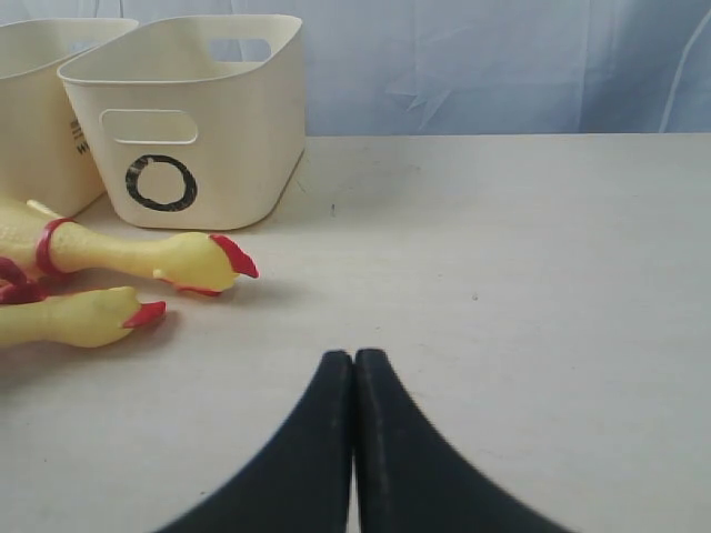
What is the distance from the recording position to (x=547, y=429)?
0.32 metres

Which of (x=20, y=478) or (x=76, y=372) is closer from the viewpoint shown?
(x=20, y=478)

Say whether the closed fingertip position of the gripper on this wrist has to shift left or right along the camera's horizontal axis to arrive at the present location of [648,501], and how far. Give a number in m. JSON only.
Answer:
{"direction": "right", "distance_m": 0.148}

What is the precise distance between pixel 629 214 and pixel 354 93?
43.4cm

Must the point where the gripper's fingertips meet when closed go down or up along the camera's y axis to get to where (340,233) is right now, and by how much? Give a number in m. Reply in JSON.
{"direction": "up", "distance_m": 0.041}

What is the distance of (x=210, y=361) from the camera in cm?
37.1

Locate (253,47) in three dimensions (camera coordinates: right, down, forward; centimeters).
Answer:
(-11.9, -23.3, 65.1)

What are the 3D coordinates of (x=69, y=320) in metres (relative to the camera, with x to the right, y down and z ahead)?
(-0.181, 0.049, 0.351)

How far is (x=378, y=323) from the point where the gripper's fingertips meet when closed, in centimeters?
27.7

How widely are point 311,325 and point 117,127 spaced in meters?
0.23

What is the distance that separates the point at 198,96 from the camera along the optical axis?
41.7 cm

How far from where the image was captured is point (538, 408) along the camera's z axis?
32.8cm

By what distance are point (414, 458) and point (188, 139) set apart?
1.403ft

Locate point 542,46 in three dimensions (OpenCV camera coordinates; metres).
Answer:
(0.246, -0.259, 0.722)

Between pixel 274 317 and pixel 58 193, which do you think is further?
pixel 58 193

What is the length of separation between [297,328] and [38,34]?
534mm

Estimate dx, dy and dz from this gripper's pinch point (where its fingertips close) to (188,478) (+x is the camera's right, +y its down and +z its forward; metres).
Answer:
(-0.090, 0.095, 0.179)

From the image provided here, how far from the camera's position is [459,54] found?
29.33 inches

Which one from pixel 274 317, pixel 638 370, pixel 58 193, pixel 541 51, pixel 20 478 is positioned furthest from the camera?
pixel 541 51

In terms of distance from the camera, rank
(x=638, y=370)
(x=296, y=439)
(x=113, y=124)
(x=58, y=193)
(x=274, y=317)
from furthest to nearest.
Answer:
(x=58, y=193)
(x=113, y=124)
(x=274, y=317)
(x=638, y=370)
(x=296, y=439)

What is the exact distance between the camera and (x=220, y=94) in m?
0.42

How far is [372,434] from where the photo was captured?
8.3 centimetres

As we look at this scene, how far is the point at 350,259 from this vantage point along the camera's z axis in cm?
46.4

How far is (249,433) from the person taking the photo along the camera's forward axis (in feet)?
1.05

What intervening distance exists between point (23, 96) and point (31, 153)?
51mm

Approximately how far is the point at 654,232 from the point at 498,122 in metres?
0.35

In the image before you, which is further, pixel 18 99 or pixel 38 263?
pixel 18 99
